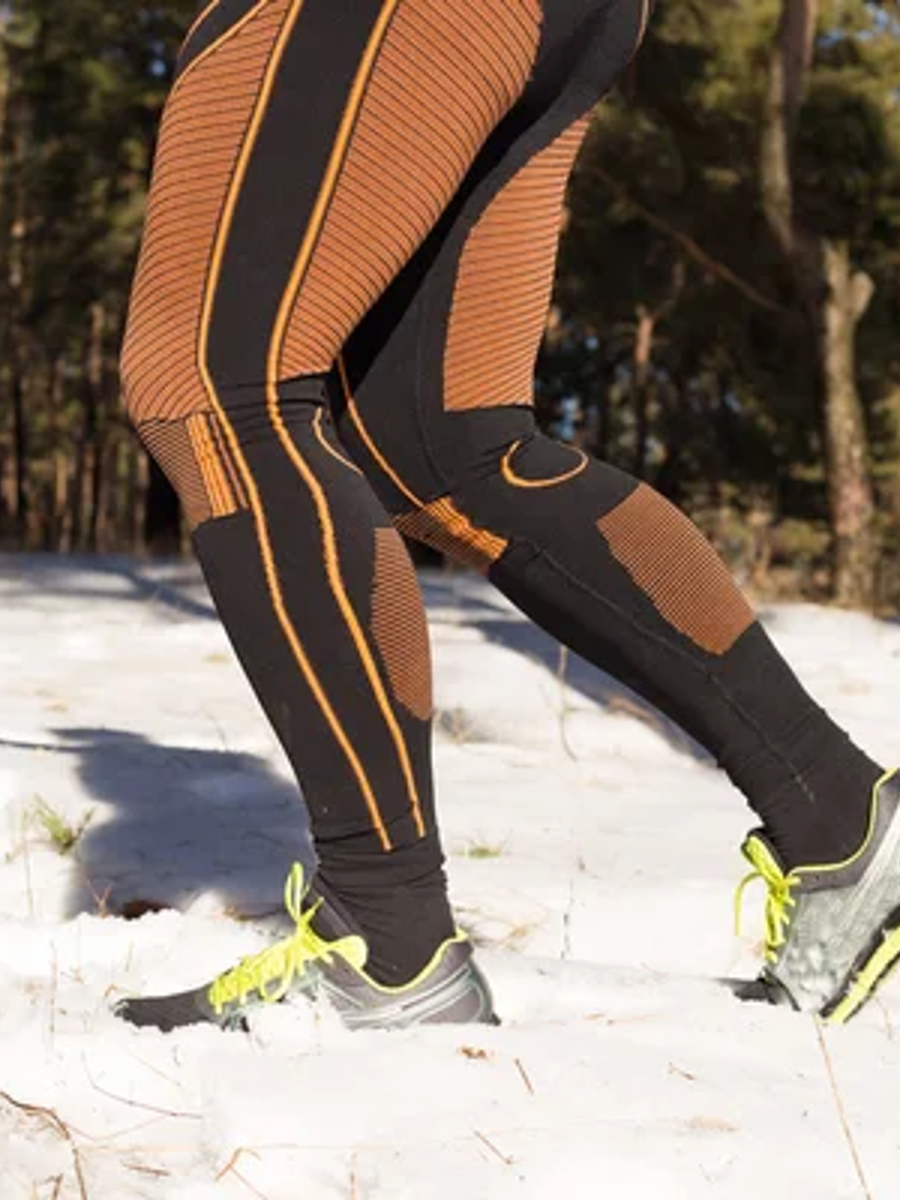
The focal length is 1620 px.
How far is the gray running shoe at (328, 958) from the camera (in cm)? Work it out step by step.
Edge pixels: (113, 1008), (492, 1003)
Real size across the view ~ 38.5 cm
Size in the image = sqrt((492 - 113)**2 + (1008 - 1003)**2) = 379 px
Depth = focal length * real size / size in the image = 1620 * 38.5 / 379 = 164.6 cm
